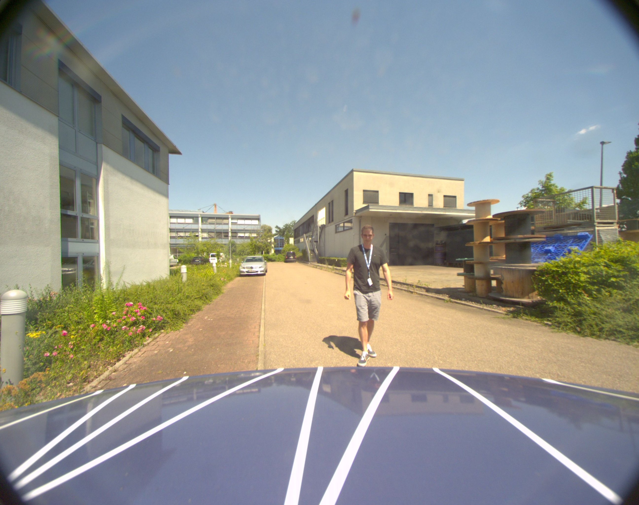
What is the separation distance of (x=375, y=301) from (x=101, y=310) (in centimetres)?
456

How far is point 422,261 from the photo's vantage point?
23096 millimetres

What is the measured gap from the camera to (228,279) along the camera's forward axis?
42.2ft

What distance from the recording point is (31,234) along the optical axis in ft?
22.1

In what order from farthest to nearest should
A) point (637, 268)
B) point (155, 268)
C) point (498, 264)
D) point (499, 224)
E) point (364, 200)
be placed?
1. point (364, 200)
2. point (155, 268)
3. point (498, 264)
4. point (499, 224)
5. point (637, 268)

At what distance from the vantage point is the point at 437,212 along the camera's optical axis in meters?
19.5

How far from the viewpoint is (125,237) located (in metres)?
10.9

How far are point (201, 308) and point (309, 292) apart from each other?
4306 millimetres

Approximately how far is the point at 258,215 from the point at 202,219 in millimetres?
11817

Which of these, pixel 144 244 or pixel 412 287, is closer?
pixel 412 287

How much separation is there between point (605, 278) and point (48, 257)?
47.1 ft

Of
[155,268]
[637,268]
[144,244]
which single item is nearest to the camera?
[637,268]

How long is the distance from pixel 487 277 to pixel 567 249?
71.9 inches

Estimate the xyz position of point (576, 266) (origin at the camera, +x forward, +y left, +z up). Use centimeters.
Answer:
(426, -486, -23)

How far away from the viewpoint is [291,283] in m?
12.4

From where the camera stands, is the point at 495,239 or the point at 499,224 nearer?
the point at 499,224

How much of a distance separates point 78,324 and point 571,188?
30.2 m

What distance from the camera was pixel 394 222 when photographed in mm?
21763

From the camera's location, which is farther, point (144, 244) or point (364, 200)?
point (364, 200)

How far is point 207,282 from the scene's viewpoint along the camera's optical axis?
28.0ft

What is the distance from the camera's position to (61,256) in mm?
7798

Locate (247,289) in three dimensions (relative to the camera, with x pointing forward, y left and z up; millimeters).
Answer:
(10537, 3443, -1598)

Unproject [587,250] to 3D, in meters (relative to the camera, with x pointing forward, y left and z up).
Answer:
(5.54, -6.57, 0.11)
